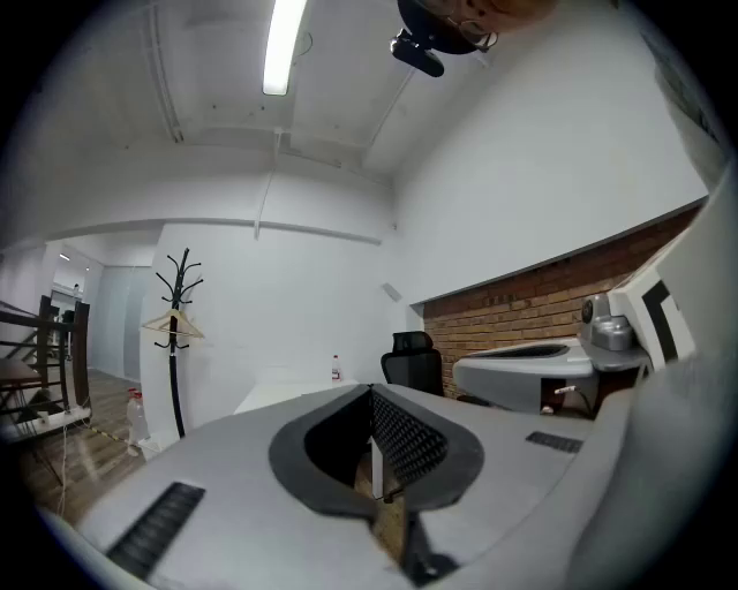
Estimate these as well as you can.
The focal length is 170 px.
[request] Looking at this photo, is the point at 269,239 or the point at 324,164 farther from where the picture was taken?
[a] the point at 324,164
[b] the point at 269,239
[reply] a
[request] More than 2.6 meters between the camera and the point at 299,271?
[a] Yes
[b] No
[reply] b
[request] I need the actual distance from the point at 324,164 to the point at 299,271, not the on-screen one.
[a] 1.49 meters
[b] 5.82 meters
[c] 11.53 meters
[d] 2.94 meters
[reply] a
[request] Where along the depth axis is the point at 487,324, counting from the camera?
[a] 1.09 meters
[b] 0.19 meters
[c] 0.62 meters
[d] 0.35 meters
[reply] a
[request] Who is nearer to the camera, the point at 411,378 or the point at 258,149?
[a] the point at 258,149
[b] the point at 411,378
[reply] b
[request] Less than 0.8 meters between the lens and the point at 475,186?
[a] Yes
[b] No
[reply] b
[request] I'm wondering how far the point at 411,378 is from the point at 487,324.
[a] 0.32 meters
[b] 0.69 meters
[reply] b
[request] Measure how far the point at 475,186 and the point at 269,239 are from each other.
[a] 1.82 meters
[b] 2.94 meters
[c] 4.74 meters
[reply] a
